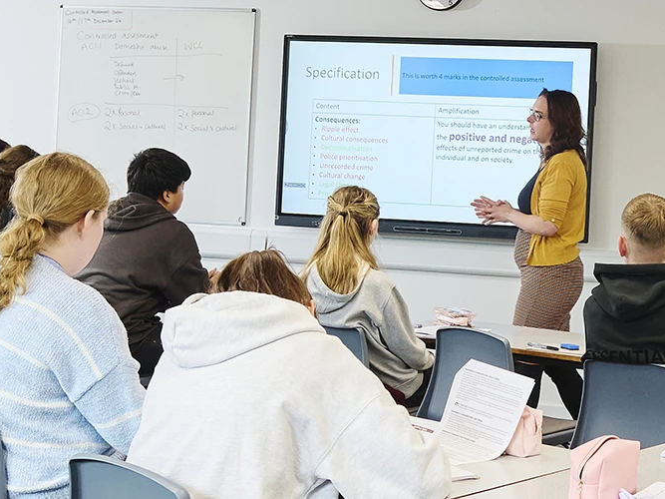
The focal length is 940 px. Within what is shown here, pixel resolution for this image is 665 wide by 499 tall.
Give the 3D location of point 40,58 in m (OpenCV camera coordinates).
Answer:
(-1.86, -1.21, 5.96)

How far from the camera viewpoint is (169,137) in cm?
572

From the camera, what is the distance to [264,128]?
5.62 m

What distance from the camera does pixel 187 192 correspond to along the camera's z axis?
18.8 feet

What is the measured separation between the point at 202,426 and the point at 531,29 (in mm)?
4219

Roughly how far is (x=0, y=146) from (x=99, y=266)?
150 centimetres

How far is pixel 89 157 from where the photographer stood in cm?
585

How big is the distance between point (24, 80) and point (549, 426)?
4.20 metres

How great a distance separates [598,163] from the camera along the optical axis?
5199 mm

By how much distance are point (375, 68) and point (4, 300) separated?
382 cm

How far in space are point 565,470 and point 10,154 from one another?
9.71 ft

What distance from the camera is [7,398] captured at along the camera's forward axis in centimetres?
180

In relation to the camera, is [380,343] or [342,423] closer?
[342,423]

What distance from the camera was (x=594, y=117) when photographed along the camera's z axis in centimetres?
517

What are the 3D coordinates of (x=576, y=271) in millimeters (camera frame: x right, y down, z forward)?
(1120, 103, 4346)

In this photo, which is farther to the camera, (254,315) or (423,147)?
(423,147)

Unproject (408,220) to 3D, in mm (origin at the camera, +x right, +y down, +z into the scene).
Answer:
(431, -167, 5374)

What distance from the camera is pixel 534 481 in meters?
1.86

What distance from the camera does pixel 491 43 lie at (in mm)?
5225

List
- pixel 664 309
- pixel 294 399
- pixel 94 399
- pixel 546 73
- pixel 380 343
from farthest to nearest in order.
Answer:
pixel 546 73 > pixel 380 343 > pixel 664 309 > pixel 94 399 > pixel 294 399

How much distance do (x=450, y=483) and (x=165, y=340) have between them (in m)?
0.56

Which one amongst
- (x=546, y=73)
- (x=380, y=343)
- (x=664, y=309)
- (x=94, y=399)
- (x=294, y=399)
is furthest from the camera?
(x=546, y=73)

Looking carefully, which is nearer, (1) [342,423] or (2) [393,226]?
(1) [342,423]
